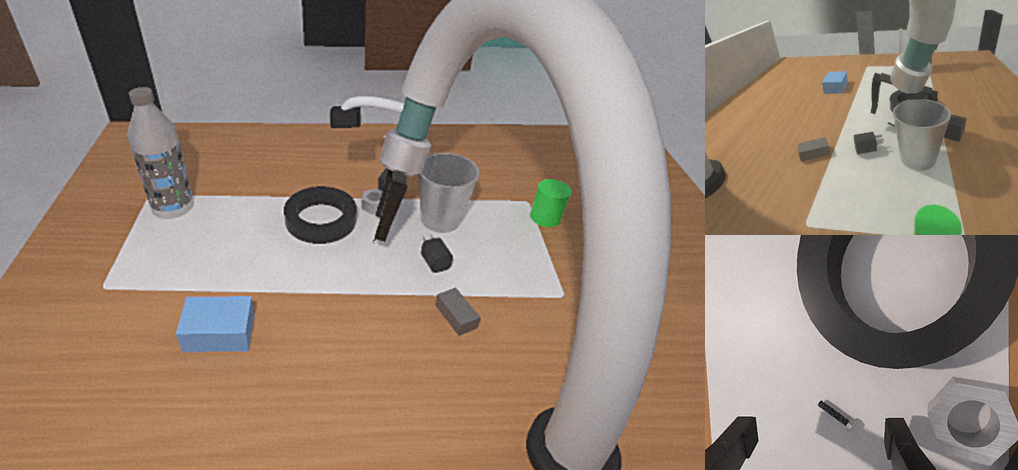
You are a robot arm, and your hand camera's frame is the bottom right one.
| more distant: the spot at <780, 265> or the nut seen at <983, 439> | spot at <780, 265> |
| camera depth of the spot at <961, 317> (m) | 0.125 |
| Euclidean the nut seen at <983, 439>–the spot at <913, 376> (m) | 0.049 |
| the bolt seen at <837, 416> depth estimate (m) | 0.164 |
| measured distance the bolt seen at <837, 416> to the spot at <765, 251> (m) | 0.126 |
